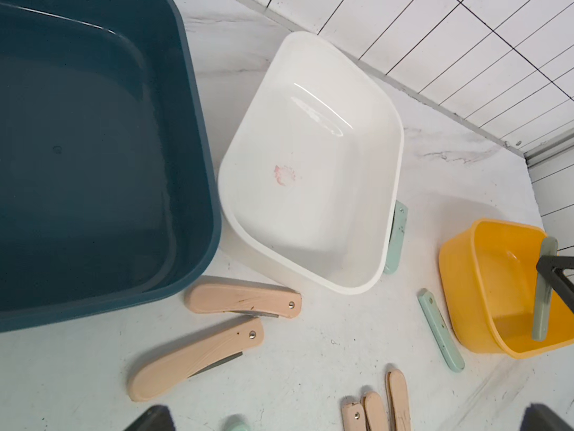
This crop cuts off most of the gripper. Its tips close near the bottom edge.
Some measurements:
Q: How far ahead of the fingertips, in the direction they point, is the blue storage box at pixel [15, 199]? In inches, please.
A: 5.8
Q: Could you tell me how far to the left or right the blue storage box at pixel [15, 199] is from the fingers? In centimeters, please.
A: 20.8 left
